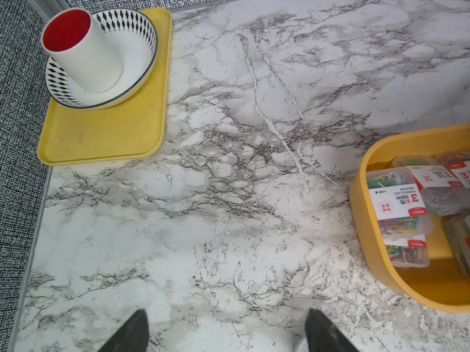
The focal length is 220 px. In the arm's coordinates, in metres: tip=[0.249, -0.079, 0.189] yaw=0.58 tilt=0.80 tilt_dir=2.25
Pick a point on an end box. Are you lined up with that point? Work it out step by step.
End box: pixel (404, 234)
Where the gripper would land if lowered vertically: (239, 291)
Error right in the image ≈ 0.174 m
Error up in the image ≈ 0.054 m
Image right, in the arm's axes = (cos(yaw), sin(yaw)) = (cos(0.58), sin(0.58)) = (0.836, 0.548)
Image up, in the arm's axes = (-sin(yaw), cos(yaw)) = (-0.548, 0.836)
Move = error right * image right + error up * image up = 0.174 * (0.836, 0.548) + 0.054 * (-0.548, 0.836) = (0.116, 0.140) m
Target = tip + move = (0.249, -0.079) + (0.116, 0.140) = (0.365, 0.061) m
Length of the move = sqrt(0.116^2 + 0.140^2) = 0.182 m
Lined up (within 0.02 m)? 0.182 >= 0.02, so no
